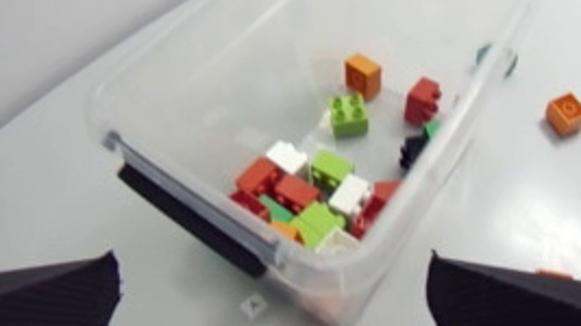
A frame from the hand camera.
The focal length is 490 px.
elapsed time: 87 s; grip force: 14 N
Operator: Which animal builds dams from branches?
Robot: The beaver.
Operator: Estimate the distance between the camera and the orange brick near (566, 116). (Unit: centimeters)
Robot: 41.2
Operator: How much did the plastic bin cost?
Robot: Can't tell from the photo.
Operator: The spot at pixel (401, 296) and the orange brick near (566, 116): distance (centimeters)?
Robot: 23.4
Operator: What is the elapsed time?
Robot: The elapsed time is 87 seconds.
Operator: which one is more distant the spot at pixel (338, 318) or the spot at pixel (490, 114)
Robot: spot at pixel (490, 114)
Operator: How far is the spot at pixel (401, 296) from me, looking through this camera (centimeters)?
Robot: 35.7
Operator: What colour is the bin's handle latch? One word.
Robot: Black
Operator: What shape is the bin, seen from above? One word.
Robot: Rectangular
